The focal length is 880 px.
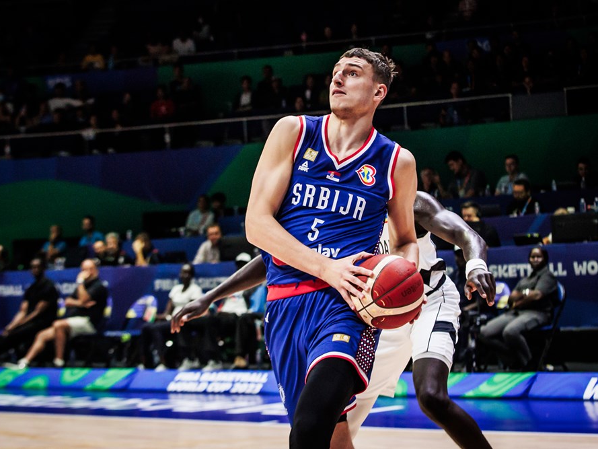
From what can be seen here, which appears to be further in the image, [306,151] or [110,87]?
[110,87]

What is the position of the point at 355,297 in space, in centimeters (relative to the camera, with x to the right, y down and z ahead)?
(20, 26, 318)

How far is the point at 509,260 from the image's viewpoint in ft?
34.4

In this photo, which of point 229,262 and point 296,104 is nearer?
point 229,262

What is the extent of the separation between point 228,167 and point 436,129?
3.78 metres

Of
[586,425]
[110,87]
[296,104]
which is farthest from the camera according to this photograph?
[110,87]

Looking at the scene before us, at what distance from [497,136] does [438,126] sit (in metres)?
0.98

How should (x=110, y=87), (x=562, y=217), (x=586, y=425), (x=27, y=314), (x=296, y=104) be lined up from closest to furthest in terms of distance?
(x=586, y=425)
(x=562, y=217)
(x=27, y=314)
(x=296, y=104)
(x=110, y=87)

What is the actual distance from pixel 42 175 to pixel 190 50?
4214mm

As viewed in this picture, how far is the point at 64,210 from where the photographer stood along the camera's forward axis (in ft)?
56.2

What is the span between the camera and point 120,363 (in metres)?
13.1

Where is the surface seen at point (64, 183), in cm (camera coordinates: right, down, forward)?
(-448, -79, 1695)

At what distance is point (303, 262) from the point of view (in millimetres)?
3258

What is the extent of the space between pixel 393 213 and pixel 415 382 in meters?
1.30

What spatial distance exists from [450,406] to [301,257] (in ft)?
4.66

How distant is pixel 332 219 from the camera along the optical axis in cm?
343

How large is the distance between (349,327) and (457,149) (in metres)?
11.9

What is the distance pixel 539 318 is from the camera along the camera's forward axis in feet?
31.4

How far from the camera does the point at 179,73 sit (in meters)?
17.5

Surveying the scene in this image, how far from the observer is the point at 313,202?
11.3 ft

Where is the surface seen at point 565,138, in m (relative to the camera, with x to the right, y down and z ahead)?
(4.32, -1.40, 14.33)

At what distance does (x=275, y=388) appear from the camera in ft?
32.2

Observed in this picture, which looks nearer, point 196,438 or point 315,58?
point 196,438
